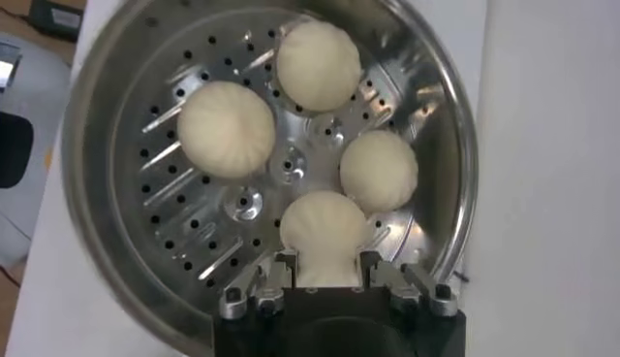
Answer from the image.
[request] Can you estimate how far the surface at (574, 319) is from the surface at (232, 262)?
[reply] 51.9 centimetres.
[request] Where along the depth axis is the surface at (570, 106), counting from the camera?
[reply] 45.4 centimetres.
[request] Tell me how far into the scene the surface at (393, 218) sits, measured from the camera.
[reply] 29.6 centimetres.
